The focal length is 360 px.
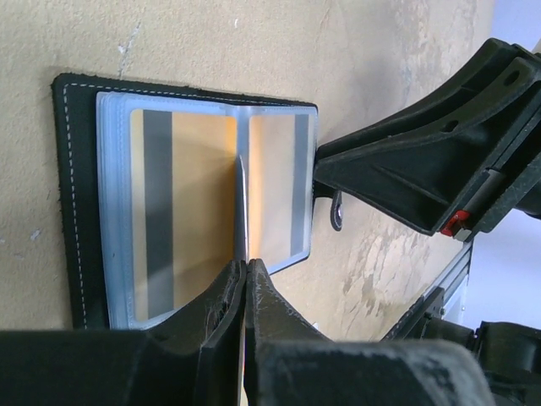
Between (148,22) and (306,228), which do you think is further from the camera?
(306,228)

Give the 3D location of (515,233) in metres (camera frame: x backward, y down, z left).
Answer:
(-0.640, 0.053, -0.432)

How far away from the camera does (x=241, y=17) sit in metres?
0.18

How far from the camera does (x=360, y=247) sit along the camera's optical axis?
325mm

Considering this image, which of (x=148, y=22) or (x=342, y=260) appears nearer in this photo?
(x=148, y=22)

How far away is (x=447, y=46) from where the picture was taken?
1.383 ft

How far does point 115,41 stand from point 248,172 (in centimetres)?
8.1

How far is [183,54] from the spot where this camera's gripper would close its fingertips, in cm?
9.4

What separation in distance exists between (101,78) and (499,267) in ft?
2.44

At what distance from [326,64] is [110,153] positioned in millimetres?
163

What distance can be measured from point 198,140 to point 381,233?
0.827 ft

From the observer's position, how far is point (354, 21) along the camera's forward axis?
0.26 metres

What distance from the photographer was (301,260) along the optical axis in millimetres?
240

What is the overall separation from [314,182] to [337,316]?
13.6cm

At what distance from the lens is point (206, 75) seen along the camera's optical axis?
16.6 cm

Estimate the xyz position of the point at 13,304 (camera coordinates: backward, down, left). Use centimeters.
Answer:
(-11.9, 3.4, 8.7)

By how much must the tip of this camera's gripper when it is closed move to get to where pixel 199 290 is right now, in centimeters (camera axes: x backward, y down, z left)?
(-2.3, 1.5, 2.4)

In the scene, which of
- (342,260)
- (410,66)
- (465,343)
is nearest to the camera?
(342,260)

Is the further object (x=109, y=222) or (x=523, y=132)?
(x=523, y=132)

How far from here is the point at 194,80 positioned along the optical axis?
0.16 meters

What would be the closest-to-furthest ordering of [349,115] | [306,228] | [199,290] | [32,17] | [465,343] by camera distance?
1. [32,17]
2. [199,290]
3. [306,228]
4. [349,115]
5. [465,343]

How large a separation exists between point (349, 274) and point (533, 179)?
0.17 meters

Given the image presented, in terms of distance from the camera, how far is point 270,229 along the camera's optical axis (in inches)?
8.02

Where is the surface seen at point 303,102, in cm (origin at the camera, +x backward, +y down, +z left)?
(-22.5, -6.2, -2.0)

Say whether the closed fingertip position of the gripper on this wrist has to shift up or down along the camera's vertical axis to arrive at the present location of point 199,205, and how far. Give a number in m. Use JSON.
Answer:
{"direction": "up", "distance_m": 0.025}

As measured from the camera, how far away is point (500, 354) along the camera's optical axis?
0.40 metres

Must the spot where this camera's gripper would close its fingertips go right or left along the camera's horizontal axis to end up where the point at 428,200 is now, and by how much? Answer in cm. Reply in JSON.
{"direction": "right", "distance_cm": 10.2}
